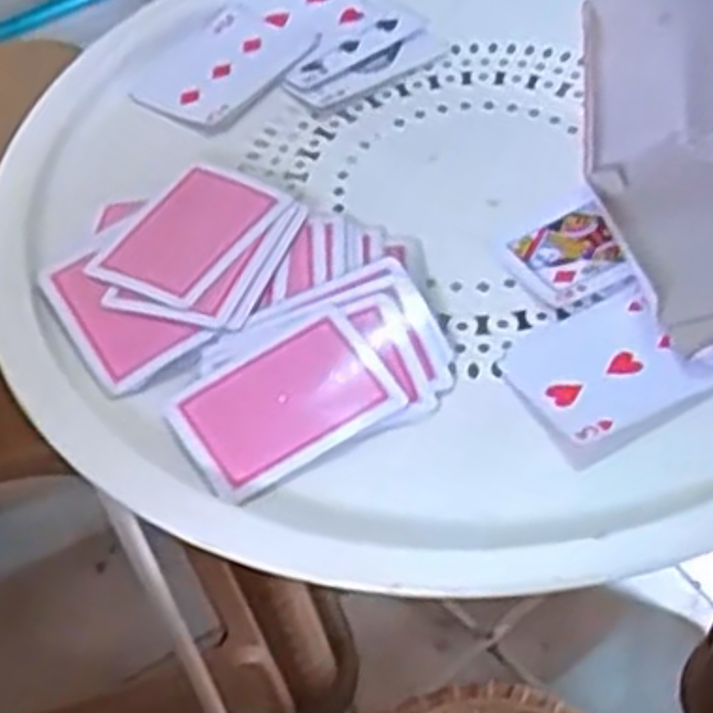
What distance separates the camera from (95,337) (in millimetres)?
516

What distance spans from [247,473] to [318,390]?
4.7cm

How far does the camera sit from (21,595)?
1038 millimetres

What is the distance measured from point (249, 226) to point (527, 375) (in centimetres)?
15.4

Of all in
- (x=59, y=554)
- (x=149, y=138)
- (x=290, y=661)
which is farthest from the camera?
(x=59, y=554)

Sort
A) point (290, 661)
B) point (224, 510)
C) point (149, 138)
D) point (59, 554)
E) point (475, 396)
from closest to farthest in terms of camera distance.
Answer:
point (224, 510) < point (475, 396) < point (149, 138) < point (290, 661) < point (59, 554)

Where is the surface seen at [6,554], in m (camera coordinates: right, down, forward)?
(-0.312, 0.176, 1.051)

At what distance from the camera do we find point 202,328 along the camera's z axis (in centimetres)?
50.6

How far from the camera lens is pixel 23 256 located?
0.557 m

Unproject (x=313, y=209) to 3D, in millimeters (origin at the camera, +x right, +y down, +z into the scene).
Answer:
(-20, -70, 567)

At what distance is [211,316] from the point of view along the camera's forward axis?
50.8 cm

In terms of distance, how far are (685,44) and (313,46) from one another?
22.1 centimetres

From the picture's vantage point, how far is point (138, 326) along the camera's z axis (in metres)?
0.515

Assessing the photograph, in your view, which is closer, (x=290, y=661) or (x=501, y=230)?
(x=501, y=230)

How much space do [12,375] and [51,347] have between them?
2.3 centimetres

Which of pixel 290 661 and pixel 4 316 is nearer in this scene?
pixel 4 316

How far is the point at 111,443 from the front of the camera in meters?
0.471

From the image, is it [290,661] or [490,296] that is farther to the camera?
[290,661]

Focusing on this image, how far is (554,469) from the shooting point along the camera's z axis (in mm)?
450

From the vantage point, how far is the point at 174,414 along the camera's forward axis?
0.487 meters

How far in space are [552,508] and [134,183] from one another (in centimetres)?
27.4

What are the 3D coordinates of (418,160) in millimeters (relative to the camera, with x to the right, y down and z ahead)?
(31, -96, 580)

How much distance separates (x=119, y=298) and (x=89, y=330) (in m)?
0.020
